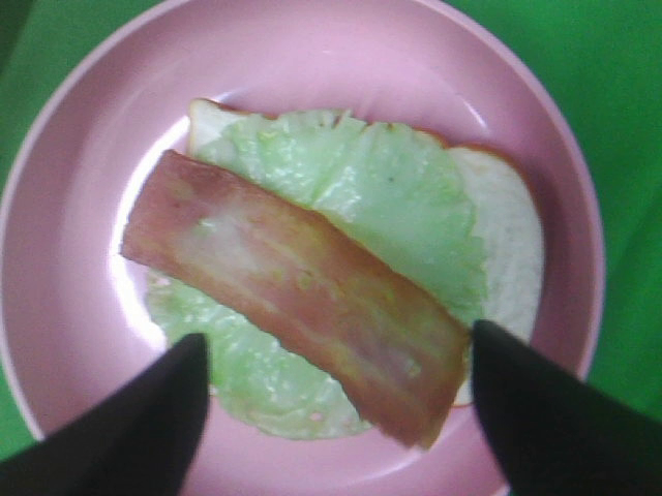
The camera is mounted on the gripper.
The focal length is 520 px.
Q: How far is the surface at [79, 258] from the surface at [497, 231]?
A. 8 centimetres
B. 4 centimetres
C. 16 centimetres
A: C
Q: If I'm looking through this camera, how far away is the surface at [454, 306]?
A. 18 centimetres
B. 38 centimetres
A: A
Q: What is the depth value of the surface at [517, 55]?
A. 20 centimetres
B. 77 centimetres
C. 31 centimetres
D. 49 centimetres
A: A
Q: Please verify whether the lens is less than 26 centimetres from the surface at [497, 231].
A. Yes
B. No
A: A
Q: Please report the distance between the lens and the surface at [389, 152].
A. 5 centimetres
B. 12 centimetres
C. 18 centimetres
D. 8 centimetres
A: C
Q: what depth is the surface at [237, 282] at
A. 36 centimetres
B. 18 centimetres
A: B
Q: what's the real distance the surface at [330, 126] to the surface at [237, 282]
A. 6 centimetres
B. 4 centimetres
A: A
